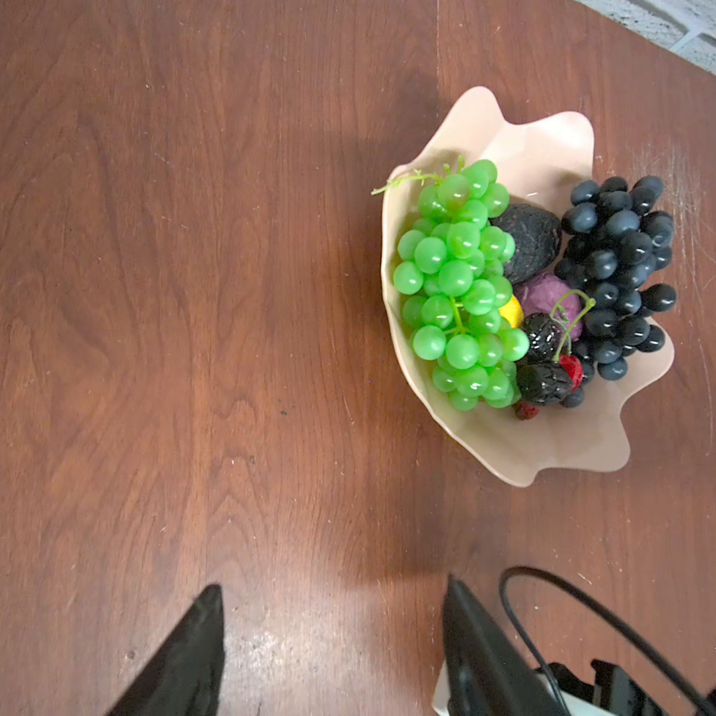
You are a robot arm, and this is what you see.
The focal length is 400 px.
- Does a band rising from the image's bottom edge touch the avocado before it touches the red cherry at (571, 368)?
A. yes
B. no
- B
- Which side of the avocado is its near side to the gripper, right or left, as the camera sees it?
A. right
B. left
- B
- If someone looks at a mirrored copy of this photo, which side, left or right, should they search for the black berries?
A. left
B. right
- A
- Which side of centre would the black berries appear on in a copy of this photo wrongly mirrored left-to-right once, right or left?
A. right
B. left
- B
